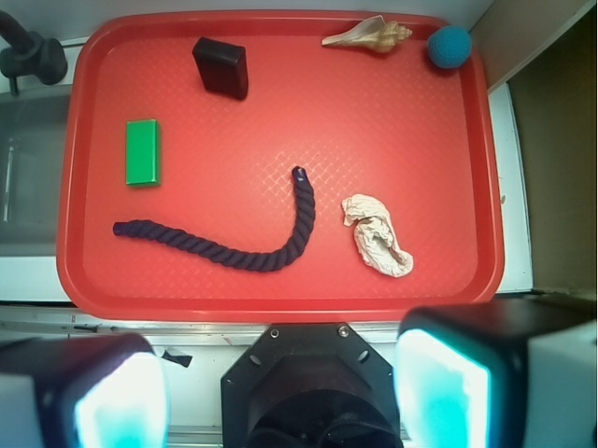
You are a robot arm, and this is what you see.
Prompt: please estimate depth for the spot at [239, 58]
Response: 10.4 in.

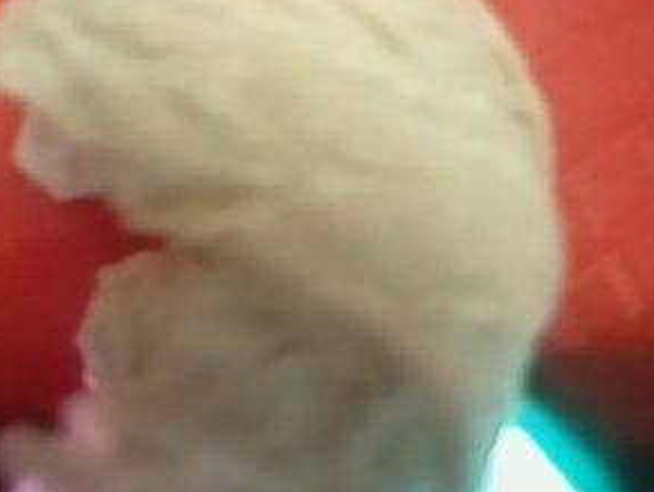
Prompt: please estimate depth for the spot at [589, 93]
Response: 2.8 in.

